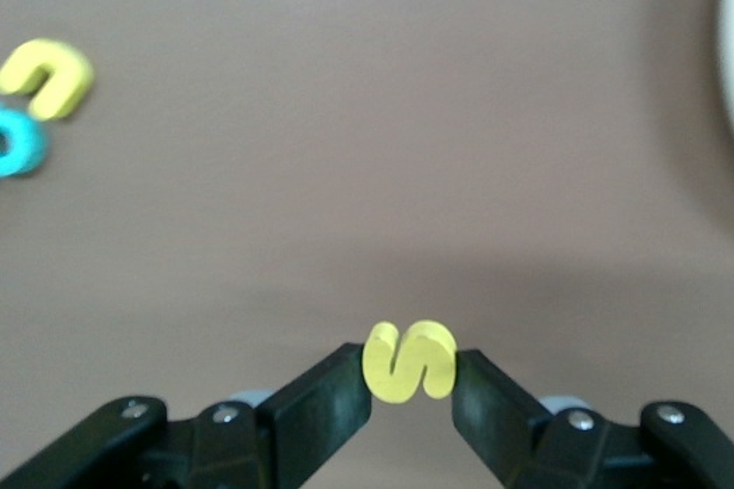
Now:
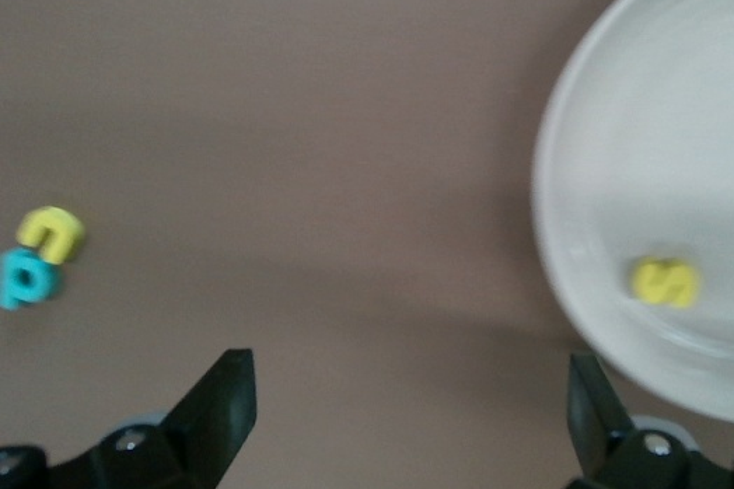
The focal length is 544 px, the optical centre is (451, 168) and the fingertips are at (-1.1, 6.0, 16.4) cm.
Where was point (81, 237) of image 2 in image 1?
[88, 83]
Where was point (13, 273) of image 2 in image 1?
out of view
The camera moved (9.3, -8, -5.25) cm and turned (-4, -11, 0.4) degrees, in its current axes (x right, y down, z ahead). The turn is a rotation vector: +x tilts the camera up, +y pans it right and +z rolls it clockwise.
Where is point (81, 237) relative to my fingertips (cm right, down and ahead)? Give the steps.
Same point in image 1: (88, 83)
Lens distortion: small
Corrected for the turn = (88, 83) rotated by (4, 11, -0.4) degrees = (219, 56)
Shift in y = 56 - 237 = -181 px
Pixels from centre = 56 - 168 = -112 px
Depth = (focal length * move down - pixels from centre * move ahead) / shift = (544 * (-8) - (-112) * (-5.25)) / (-181) = (-4352 - 588) / (-181) = -4940 / (-181) = 27.3 cm
Right of the camera: about -18.8 cm
Down from the camera: about 3.5 cm
Offset = (right, down, depth) - fingertips = (-18.8, 3.5, 27.3) - (-1.1, 6.0, 16.4) = (-17.7, -2.5, 10.9) cm
Is that point where the fingertips would close? no
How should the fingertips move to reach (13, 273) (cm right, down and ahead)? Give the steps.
Same point in image 1: out of view, so can't triangulate
Depth: about 27.3 cm
Right of the camera: about -22.3 cm
Down from the camera: about 5.3 cm
Offset = (right, down, depth) - fingertips = (-22.3, 5.3, 27.3) - (-1.1, 6.0, 16.4) = (-21.2, -0.7, 10.9) cm
Is that point where the fingertips would close? no
